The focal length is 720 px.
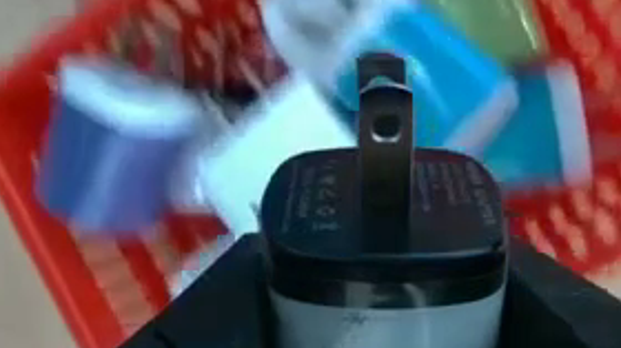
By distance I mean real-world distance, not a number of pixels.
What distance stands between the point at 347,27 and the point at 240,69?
0.134 feet

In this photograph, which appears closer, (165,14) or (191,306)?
(191,306)

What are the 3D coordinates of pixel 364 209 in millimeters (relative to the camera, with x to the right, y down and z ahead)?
(6, 4, 85)

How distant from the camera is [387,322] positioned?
0.081 m

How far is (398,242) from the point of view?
81 mm

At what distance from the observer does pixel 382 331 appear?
82 millimetres

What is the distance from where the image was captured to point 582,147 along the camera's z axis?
17.1 cm

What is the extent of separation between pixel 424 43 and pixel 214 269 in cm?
8.6

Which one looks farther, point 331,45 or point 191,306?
point 331,45

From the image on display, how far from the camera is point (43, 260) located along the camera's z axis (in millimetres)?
178

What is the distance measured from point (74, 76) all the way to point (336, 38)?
6.4 cm

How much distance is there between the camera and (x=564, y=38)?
7.02 inches

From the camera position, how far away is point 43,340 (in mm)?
244

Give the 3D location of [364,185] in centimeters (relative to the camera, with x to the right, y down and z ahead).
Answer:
(0.6, 0.1, 8.4)

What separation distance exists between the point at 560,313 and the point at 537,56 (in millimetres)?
114

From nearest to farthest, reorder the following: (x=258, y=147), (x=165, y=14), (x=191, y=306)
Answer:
(x=191, y=306), (x=258, y=147), (x=165, y=14)

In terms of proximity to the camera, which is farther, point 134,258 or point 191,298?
point 134,258

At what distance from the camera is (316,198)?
0.091 metres

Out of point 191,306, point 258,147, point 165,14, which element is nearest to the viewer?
point 191,306

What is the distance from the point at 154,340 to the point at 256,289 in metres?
0.017

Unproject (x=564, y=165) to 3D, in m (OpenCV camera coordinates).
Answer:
(0.061, -0.002, 0.172)

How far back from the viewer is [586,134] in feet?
0.563

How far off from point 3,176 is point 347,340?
12.8 centimetres
